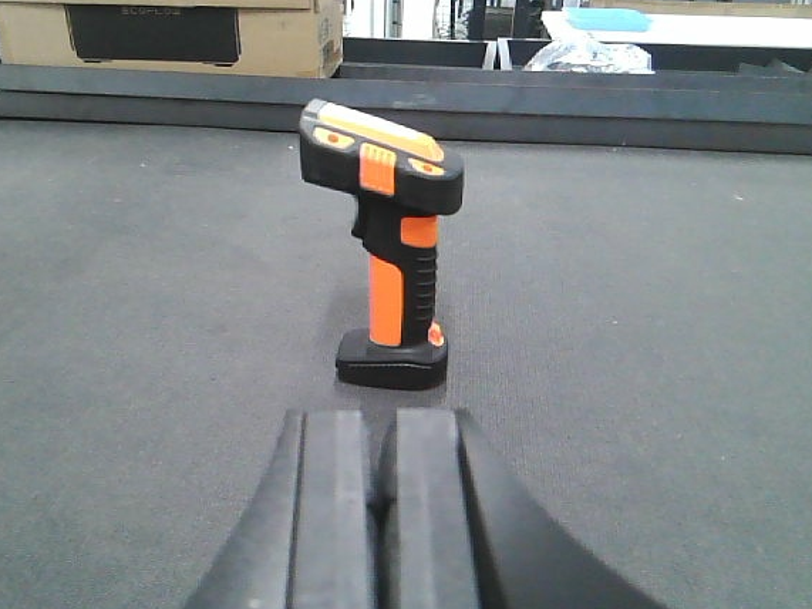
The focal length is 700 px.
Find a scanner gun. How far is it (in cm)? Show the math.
Location: (391, 244)
Edges: (362, 384), (384, 120)
Span in pixels = √((384 − 362)² + (384 − 120)²) = 265 px
Real span ≈ 18.0 cm
Distance = focal length × real span ÷ span in pixels = 700 × 18.0 ÷ 265 = 47.5 cm
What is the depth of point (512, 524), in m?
0.08
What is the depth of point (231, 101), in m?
1.01
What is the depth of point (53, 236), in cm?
69.3
